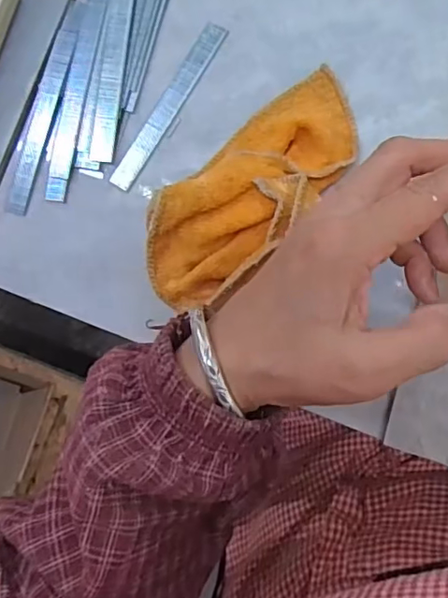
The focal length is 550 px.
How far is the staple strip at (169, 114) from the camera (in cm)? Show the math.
Edge pixels: (219, 26), (117, 188)
True size ~ 11.6 cm
Size in pixels = sqrt((219 - 117)**2 + (188 - 26)**2) = 191 px
Depth = focal length * true size / size in pixels = 550 * 11.6 / 191 = 33.4 cm
